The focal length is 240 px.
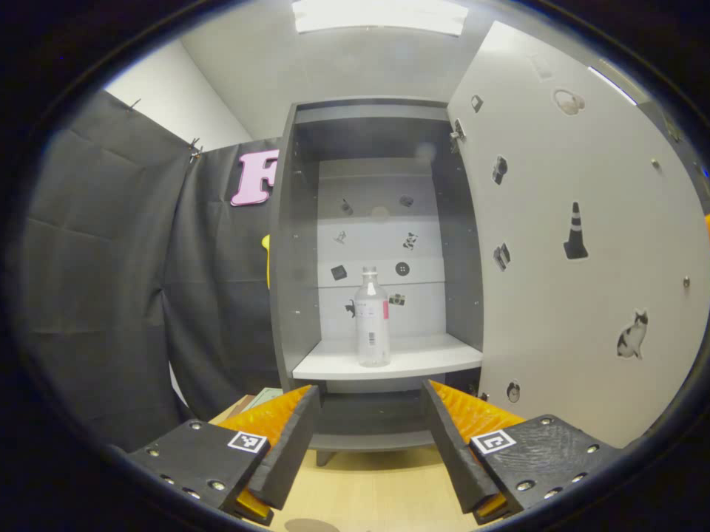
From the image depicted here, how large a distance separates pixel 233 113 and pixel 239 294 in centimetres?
234.4

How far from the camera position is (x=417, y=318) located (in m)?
0.66

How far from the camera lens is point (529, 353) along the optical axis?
22.4cm

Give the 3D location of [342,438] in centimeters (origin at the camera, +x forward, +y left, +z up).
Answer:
(38.1, 3.7, -42.2)

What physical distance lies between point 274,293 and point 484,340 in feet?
1.27

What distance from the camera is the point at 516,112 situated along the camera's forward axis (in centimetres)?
19.3

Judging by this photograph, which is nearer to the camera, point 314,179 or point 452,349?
point 452,349

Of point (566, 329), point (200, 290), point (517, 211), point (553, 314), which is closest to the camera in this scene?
point (566, 329)

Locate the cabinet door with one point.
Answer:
(579, 244)

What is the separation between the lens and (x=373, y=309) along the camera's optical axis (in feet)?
1.38

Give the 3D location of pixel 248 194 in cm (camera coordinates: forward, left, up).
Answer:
(97.5, 49.7, 37.4)

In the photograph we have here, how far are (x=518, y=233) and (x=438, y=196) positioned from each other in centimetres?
45.3

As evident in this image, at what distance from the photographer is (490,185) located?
325 millimetres

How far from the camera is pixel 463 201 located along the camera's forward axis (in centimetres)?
46.8

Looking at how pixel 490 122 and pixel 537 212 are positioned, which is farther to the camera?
pixel 490 122

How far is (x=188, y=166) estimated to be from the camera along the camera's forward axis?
0.98m

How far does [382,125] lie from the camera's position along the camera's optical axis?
0.50 m

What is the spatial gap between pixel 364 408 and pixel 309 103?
0.90 meters
